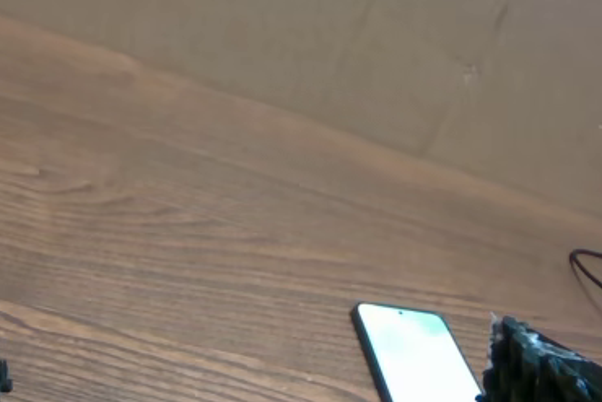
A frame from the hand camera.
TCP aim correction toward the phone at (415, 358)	right by 11 centimetres, then down by 20 centimetres
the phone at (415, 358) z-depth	35 centimetres
